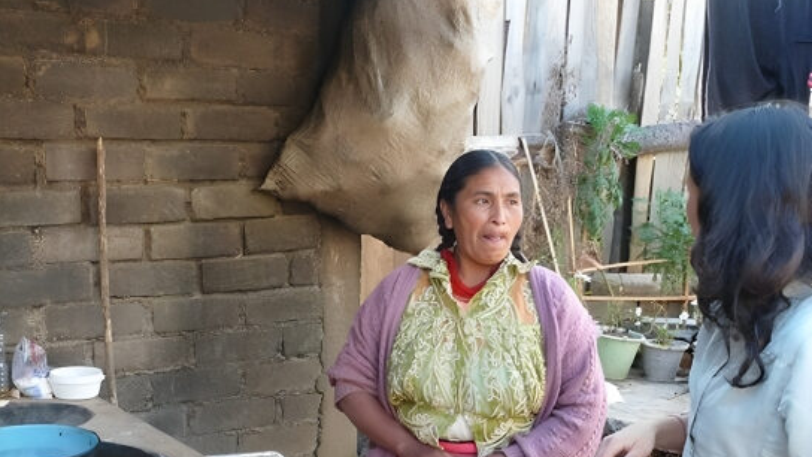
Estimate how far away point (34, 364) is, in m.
3.00
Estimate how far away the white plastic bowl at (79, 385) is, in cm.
289.1
